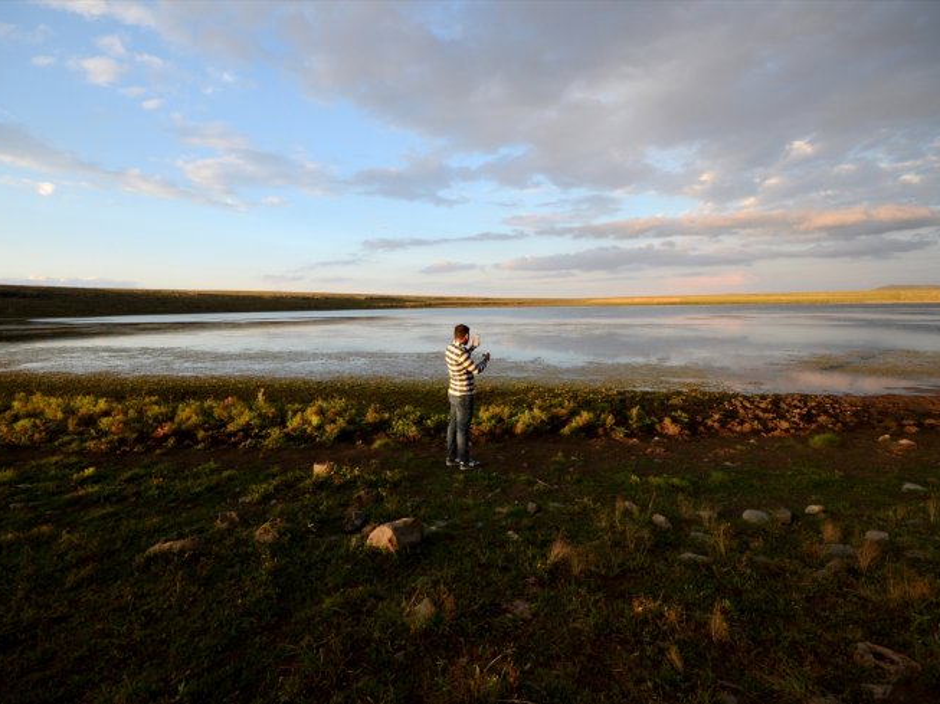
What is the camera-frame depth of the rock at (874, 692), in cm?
417.2
